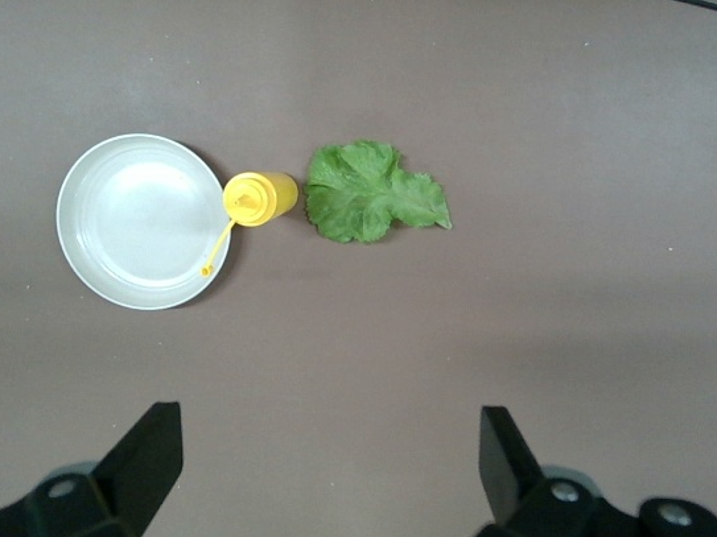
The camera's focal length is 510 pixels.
[request] I need the width of the green lettuce leaf. Give it in centimetres.
[reply] 14.1 cm
[request] How far off is the green lettuce leaf from whoever took this picture? Give it in centimetres.
[reply] 55.9 cm
[request] Range to the off-white plate? Give it in centimetres.
[reply] 58.4 cm
[request] How far would I have to move to get from the green lettuce leaf at 358,190 to the off-white plate at 141,213 in a straight line? Give it in centimetres.
[reply] 25.2 cm
